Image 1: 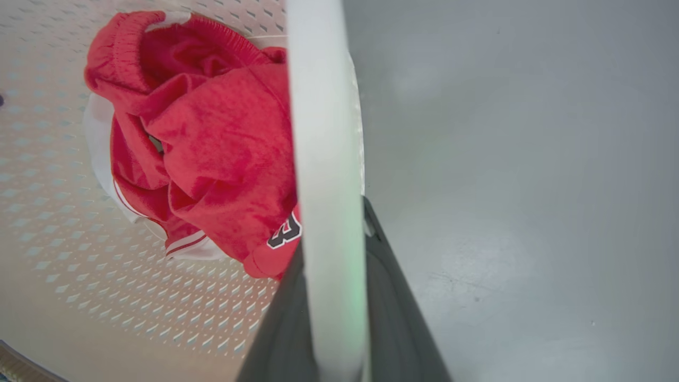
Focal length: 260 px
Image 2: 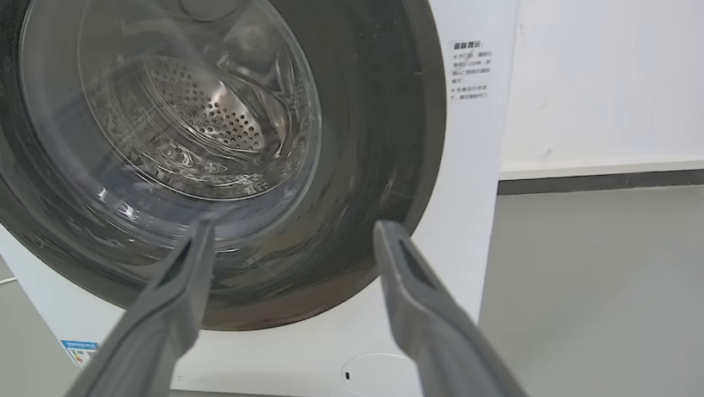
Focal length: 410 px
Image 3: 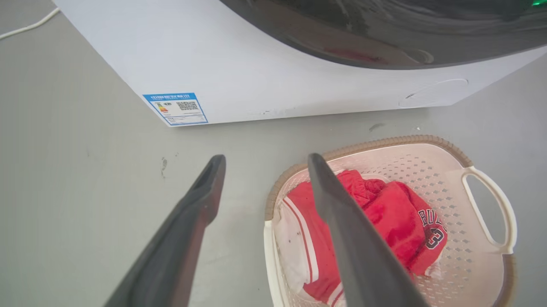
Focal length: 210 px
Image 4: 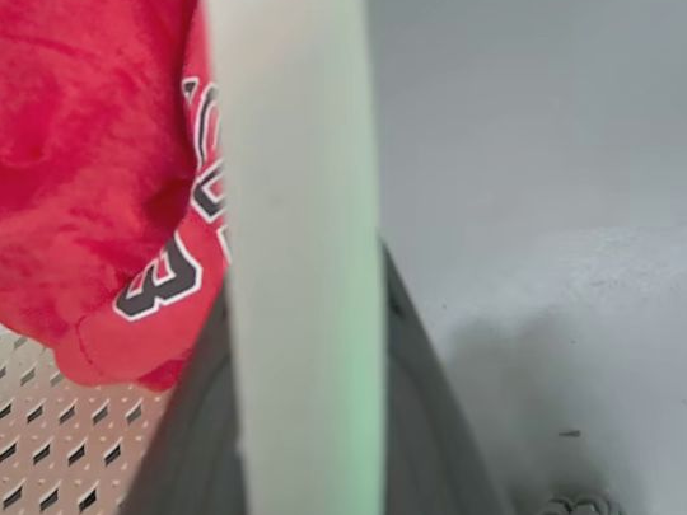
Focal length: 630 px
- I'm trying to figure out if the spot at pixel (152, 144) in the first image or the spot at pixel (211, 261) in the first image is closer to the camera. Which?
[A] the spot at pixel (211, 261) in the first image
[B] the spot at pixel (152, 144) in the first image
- B
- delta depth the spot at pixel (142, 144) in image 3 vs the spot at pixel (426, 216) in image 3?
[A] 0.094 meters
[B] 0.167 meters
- A
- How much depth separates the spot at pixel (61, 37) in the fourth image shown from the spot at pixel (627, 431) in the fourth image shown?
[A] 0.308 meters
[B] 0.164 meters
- A
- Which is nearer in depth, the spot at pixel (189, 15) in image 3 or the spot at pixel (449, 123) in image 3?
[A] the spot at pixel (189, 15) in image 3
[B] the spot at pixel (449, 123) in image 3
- A
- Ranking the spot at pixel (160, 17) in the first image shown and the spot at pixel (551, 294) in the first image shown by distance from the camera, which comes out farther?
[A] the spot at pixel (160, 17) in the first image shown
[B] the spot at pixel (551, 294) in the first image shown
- B
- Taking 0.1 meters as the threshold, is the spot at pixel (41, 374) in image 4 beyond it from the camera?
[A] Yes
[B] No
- A
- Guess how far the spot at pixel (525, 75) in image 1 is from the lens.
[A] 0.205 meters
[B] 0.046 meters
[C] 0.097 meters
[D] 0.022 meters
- A
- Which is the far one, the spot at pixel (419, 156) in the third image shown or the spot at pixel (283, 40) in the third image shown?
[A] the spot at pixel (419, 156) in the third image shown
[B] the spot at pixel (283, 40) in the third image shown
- A
